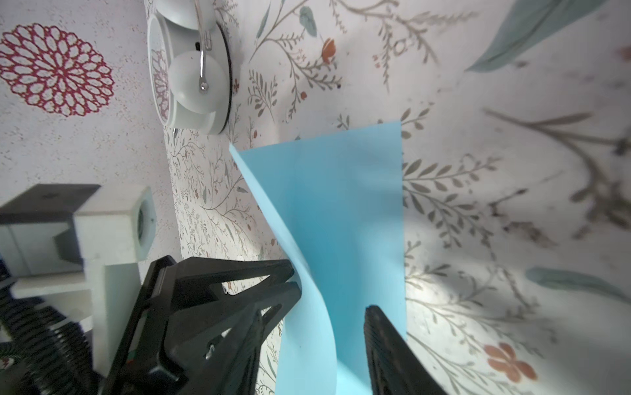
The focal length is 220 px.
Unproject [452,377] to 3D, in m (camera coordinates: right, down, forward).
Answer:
(0.065, 0.081, 0.103)

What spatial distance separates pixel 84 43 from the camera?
0.494 m

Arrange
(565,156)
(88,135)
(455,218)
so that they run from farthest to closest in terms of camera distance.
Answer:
(88,135), (455,218), (565,156)

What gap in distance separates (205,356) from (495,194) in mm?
163

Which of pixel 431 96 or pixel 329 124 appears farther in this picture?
pixel 329 124

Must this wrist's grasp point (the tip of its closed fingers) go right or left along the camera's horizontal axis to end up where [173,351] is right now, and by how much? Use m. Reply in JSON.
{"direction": "left", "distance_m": 0.072}

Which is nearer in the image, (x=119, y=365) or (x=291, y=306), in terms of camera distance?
(x=119, y=365)

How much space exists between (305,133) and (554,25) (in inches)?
4.69

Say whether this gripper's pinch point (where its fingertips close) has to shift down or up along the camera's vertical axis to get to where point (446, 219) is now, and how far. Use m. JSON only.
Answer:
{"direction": "up", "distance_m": 0.039}

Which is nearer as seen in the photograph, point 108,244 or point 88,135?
point 108,244

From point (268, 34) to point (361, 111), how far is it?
0.107m

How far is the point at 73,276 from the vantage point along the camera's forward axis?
0.315 feet

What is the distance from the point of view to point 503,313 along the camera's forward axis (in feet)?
0.278

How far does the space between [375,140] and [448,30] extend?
0.049 meters

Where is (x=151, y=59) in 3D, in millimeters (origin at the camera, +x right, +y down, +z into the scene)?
(-189, -144, 254)

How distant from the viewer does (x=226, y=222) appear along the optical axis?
30.3 cm

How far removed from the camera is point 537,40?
0.223 feet

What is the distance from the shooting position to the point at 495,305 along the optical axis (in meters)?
0.086

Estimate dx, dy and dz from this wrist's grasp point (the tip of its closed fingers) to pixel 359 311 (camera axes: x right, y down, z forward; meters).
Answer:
(0.029, 0.019, 0.043)

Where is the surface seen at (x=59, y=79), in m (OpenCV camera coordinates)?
(-0.554, -0.229, 0.476)

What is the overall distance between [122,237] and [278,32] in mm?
154

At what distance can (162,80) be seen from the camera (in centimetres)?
25.6

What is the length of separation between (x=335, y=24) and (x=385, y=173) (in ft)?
0.273

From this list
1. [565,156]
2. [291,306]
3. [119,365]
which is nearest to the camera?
[565,156]

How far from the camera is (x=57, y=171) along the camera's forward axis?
0.489 metres

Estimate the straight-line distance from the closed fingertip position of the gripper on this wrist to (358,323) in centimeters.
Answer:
5.9

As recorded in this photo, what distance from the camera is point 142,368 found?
0.108 meters
